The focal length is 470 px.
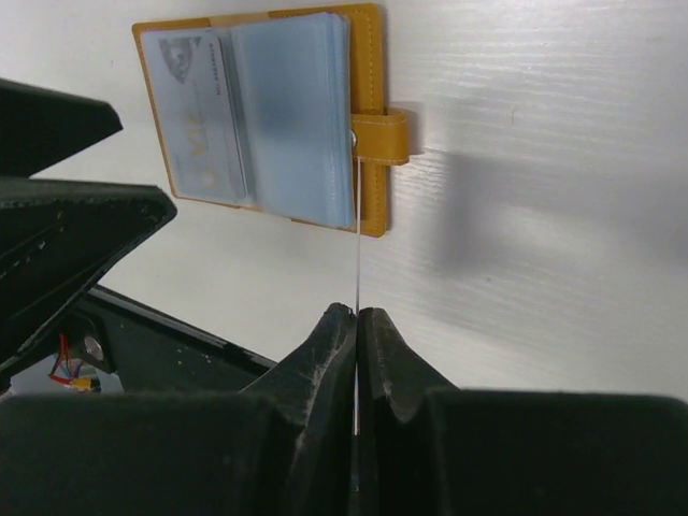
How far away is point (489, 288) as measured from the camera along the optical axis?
21.8cm

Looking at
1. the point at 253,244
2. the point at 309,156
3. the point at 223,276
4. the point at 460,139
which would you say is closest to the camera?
the point at 460,139

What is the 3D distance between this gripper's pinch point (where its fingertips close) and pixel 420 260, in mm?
92

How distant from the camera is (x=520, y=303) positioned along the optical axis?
0.21 metres

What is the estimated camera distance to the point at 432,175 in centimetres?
21.1

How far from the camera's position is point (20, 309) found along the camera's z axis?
0.16 meters

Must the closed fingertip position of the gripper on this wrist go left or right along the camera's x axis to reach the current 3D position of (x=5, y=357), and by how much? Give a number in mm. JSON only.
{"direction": "left", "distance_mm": 117}

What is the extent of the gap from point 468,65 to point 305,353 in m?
0.14

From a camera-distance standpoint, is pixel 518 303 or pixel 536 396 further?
pixel 518 303

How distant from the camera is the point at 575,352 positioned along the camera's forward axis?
0.680 feet

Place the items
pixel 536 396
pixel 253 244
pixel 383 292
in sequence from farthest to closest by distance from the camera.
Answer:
pixel 253 244, pixel 383 292, pixel 536 396

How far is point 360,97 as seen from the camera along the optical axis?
204 millimetres

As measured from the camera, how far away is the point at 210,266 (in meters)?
0.33

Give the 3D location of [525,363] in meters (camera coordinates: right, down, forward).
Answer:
(0.090, 0.052, 0.225)

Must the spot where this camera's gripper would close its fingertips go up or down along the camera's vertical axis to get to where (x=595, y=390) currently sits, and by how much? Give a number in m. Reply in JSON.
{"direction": "down", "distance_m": 0.044}

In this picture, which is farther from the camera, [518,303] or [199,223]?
[199,223]

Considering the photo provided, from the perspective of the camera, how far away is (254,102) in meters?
0.23

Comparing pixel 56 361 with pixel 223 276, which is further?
pixel 56 361

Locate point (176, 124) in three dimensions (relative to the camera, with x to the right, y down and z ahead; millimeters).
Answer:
(-97, -78, 272)

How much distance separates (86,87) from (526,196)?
0.989 feet

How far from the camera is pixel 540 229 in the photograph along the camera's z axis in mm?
194

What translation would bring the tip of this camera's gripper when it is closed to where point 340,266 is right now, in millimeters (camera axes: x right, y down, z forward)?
(-6, -13, 115)

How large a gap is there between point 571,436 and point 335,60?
195mm

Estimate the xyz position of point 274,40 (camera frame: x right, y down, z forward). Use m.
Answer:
(-0.031, -0.099, 0.212)

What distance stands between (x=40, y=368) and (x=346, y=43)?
508 millimetres

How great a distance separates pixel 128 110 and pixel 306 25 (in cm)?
16.8

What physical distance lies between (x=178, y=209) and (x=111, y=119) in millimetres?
110
